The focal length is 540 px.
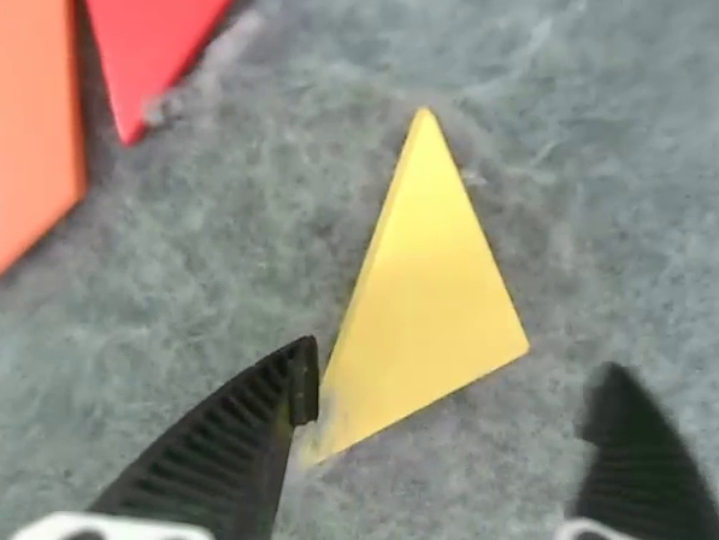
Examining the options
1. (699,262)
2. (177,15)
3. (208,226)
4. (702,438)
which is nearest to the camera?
(177,15)

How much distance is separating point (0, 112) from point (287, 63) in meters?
0.057

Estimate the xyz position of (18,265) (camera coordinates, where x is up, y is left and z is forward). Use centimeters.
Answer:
(0.1, 7.7, 12.4)

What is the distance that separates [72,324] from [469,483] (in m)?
0.121

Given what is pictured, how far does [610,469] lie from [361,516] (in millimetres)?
96

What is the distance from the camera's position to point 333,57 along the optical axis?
0.120 metres

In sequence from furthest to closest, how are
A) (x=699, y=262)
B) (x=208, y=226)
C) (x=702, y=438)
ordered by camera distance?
(x=702, y=438)
(x=699, y=262)
(x=208, y=226)

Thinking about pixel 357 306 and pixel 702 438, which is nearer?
pixel 357 306

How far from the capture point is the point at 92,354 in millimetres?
133

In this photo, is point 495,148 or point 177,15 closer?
point 177,15

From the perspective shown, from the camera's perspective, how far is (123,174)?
0.121 m

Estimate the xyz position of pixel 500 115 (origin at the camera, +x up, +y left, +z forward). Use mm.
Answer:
(37, -34, 131)

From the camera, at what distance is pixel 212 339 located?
0.450ft

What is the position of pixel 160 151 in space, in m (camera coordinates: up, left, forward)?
(0.026, 0.044, 0.121)

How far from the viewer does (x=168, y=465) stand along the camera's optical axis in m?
0.087

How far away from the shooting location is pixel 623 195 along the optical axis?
144 millimetres

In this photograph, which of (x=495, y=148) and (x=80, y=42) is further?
(x=495, y=148)

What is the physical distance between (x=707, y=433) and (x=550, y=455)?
0.181 feet

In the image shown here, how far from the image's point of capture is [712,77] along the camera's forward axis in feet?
0.449

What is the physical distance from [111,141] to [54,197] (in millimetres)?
17

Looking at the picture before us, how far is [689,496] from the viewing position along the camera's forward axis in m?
0.081

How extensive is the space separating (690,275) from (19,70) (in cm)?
17.2

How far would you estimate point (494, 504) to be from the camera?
0.172 meters
